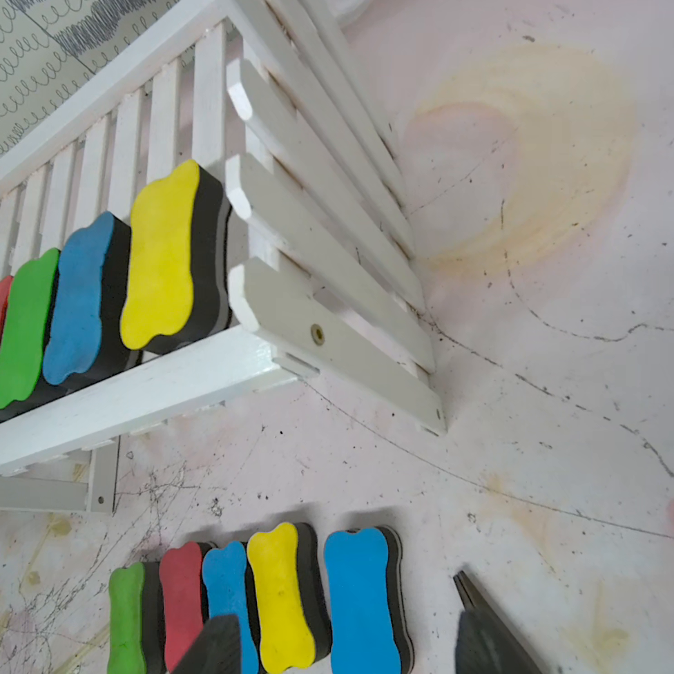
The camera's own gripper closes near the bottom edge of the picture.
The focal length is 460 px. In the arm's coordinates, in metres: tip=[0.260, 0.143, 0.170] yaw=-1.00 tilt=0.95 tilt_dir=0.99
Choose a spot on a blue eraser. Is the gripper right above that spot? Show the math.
Blue eraser: at (370, 647)
Spot straight below the gripper: (508, 598)
Error right in the picture: about -0.065 m
Error up in the picture: about -0.022 m
Picture right, in the arm's axes = (cos(yaw), sin(yaw)) = (cos(-1.00), sin(-1.00)) = (0.540, -0.841)
Picture up, in the arm's axes = (-sin(yaw), cos(yaw)) = (0.841, 0.540)
Move = error right * picture right + error up * picture up = -0.065 * (0.540, -0.841) + (-0.022) * (0.841, 0.540) = (-0.054, 0.043) m
Target = tip + move = (0.260, 0.143) + (-0.054, 0.043) = (0.206, 0.186) m
Distance to move = sqrt((-0.054)^2 + 0.043^2) = 0.069 m
Lined up (within 0.02 m)? 0.069 >= 0.02, so no
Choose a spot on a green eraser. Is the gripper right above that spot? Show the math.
Green eraser: at (135, 664)
Spot straight below the gripper: (508, 598)
Error right in the picture: about -0.237 m
Error up in the picture: about -0.044 m
Picture right, in the arm's axes = (cos(yaw), sin(yaw)) = (cos(-1.00), sin(-1.00)) = (0.540, -0.841)
Picture up, in the arm's axes = (-sin(yaw), cos(yaw)) = (0.841, 0.540)
Move = error right * picture right + error up * picture up = -0.237 * (0.540, -0.841) + (-0.044) * (0.841, 0.540) = (-0.165, 0.176) m
Target = tip + move = (0.260, 0.143) + (-0.165, 0.176) = (0.095, 0.319) m
Distance to move = sqrt((-0.165)^2 + 0.176^2) = 0.241 m
Lined up (within 0.02 m)? 0.241 >= 0.02, so no
